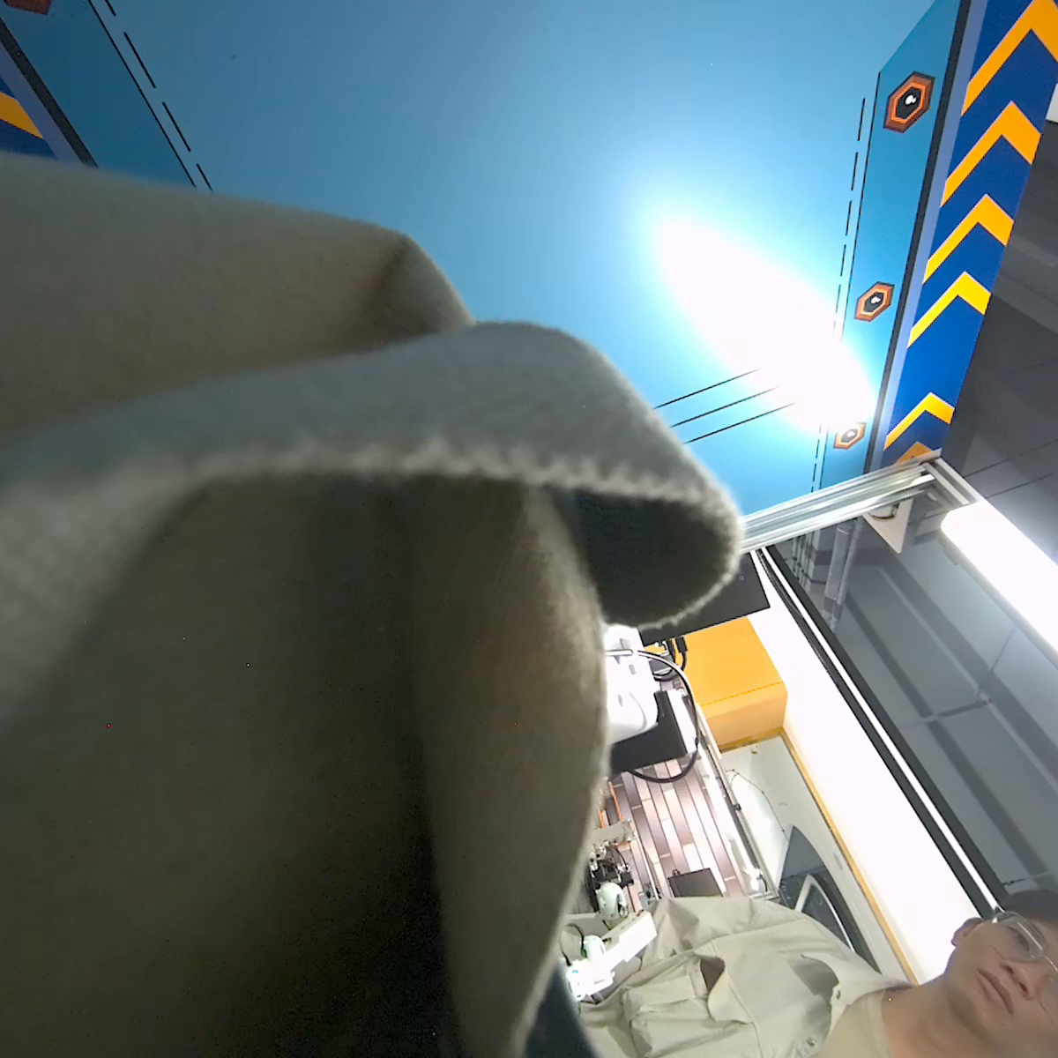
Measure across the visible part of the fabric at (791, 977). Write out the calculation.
Real size ≈ 34.8 cm
Opposite edges: (628, 977), (888, 977)
Size in the image = 888 − 628 = 260 px
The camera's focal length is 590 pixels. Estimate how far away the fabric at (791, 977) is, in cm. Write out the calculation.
Depth = focal length × real size / size in the image = 590 × 34.8 / 260 = 79.0 cm
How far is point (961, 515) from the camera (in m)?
0.788
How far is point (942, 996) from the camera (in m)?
0.749
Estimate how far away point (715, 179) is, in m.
0.568
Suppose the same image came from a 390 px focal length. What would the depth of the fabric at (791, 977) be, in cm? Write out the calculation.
Depth = focal length × real size / size in the image = 390 × 34.8 / 260 = 52.2 cm
